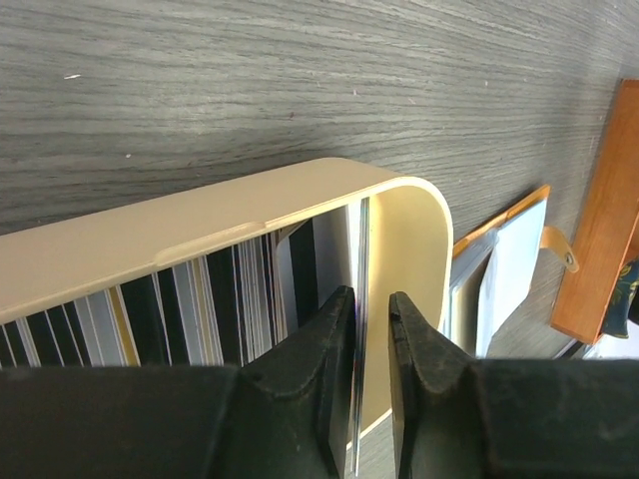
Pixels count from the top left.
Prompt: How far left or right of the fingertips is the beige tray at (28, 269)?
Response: From here, 0.066 metres to the left.

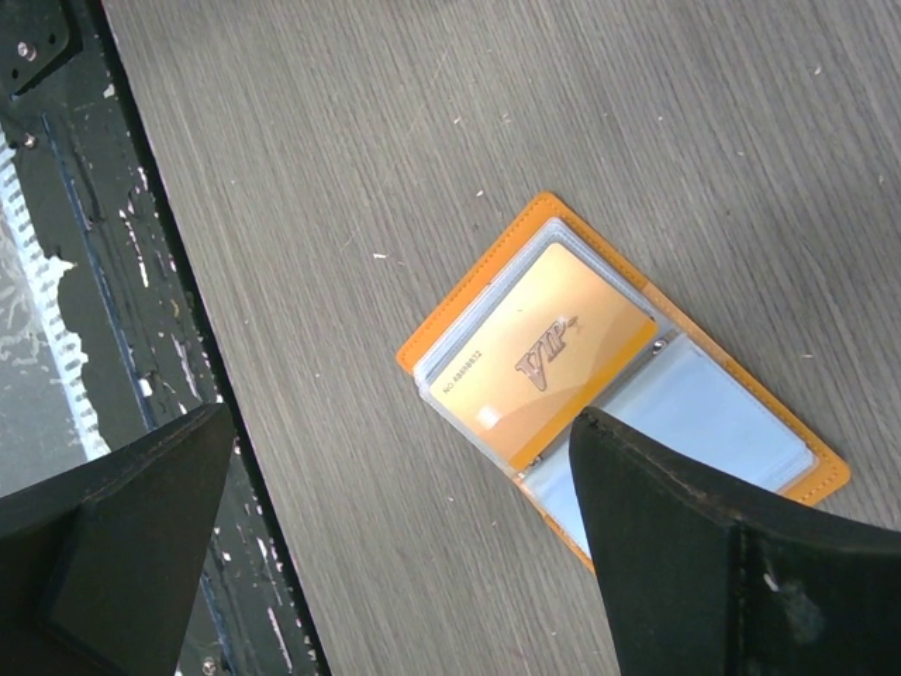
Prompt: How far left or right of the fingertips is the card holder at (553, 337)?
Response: From here, 0.063 metres to the right.

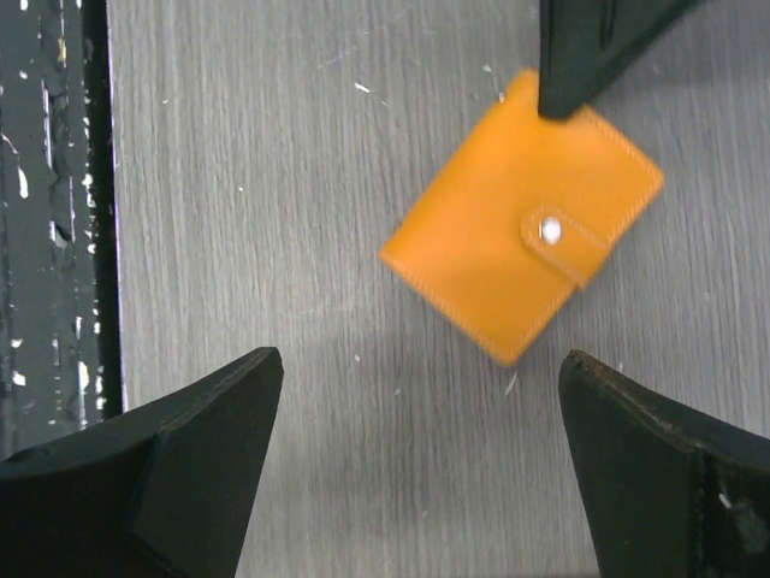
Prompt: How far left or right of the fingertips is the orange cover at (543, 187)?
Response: From here, 0.052 metres to the right.

